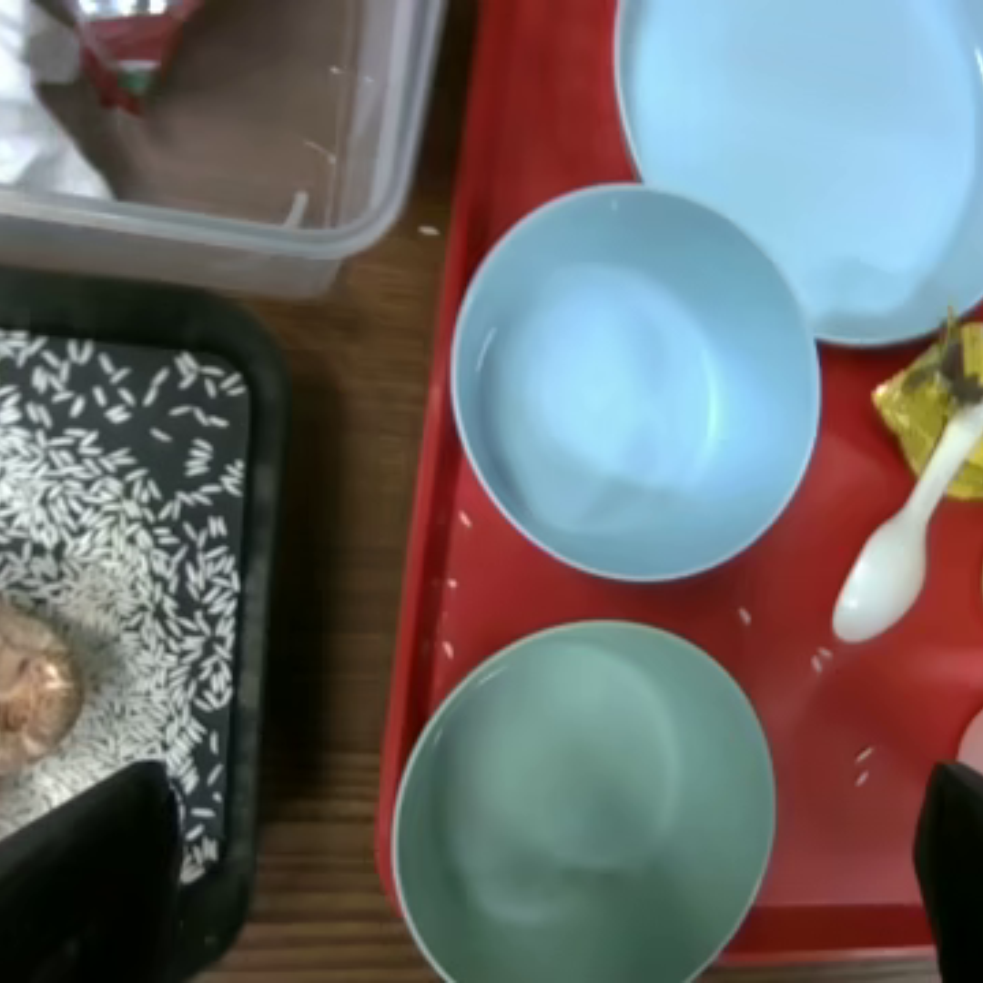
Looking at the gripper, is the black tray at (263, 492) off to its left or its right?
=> left
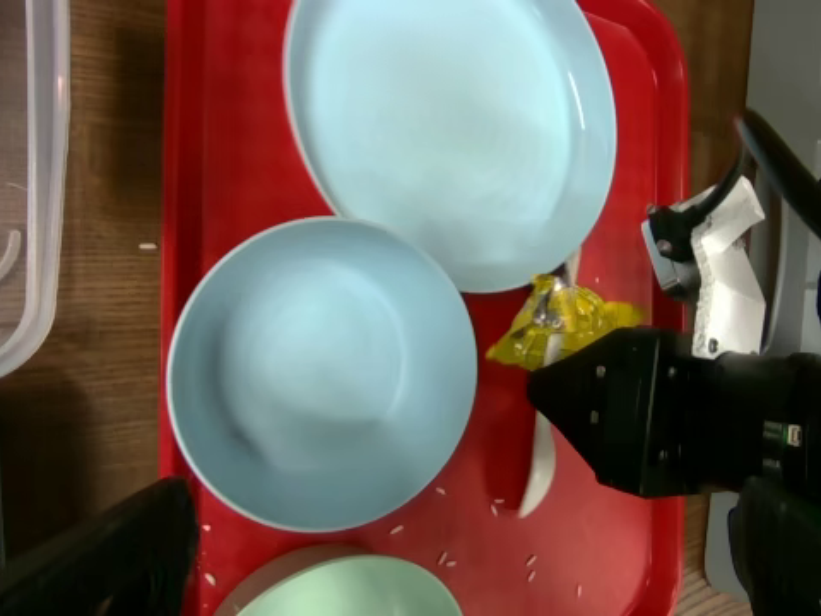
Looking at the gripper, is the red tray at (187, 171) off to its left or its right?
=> left
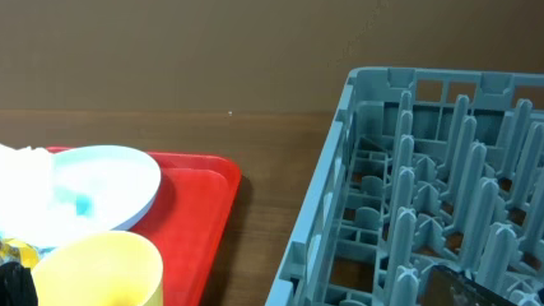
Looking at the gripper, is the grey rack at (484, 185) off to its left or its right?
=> right
